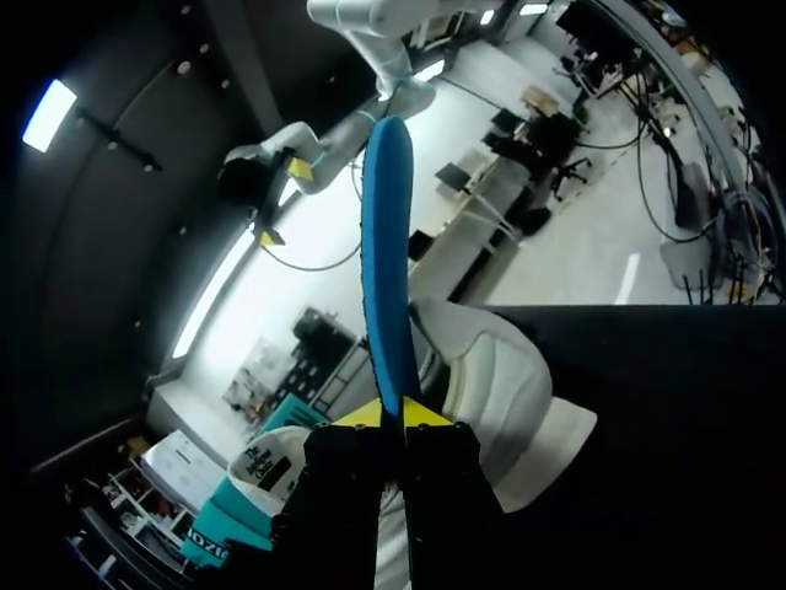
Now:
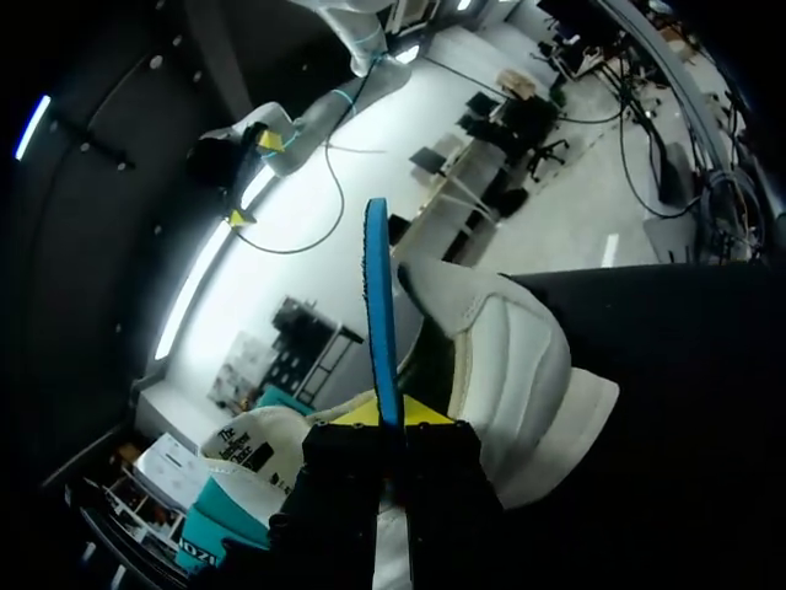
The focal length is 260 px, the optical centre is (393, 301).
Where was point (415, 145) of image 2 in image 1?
[440, 162]
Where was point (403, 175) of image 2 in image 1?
[428, 191]
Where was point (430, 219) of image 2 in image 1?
[453, 235]
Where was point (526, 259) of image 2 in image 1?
[546, 279]
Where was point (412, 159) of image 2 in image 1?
[437, 174]
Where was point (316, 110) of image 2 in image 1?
[342, 131]
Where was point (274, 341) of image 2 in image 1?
[293, 349]
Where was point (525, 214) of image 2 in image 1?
[547, 233]
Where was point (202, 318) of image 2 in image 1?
[222, 322]
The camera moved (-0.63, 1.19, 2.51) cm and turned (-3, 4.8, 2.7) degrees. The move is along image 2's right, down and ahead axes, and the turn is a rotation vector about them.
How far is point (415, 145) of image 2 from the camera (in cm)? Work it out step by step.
Same point in image 1: (440, 162)
Lens distortion: too large to triangulate
Depth by eye ≈ 305.4 cm
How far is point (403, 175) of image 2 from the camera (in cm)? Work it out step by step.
Same point in image 1: (428, 191)
Lens distortion: too large to triangulate
Depth by eye ≈ 303.4 cm
